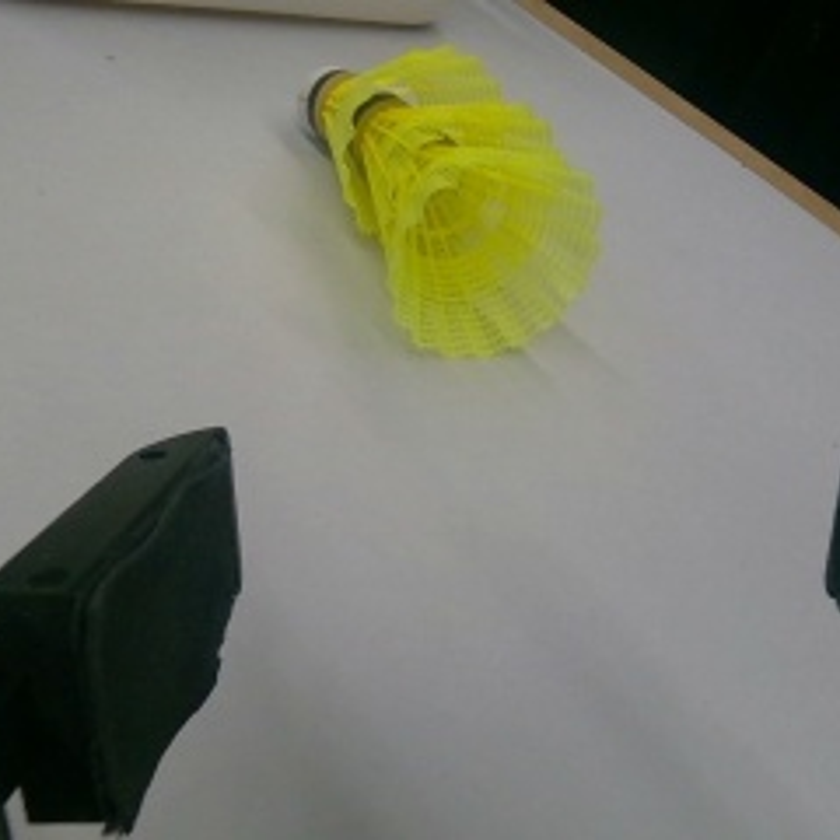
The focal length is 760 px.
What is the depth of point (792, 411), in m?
0.27
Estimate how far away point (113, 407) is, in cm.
17.6
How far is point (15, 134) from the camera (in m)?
0.23
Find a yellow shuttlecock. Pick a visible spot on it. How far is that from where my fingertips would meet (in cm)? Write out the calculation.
Where the fingertips would meet: pixel (527, 464), depth ~ 11.2 cm
Yellow shuttlecock: pixel (470, 201), depth ~ 24.2 cm
Ahead = object depth - fingertip depth = 24.2 - 11.2 = 13.0 cm
Right of the fingertips ~ -0.8 cm
Down from the fingertips ~ -7.6 cm
Distance = sqrt(ahead**2 + right**2 + down**2) = sqrt(13.0**2 + (-0.8)**2 + (-7.6)**2) = 15.1 cm
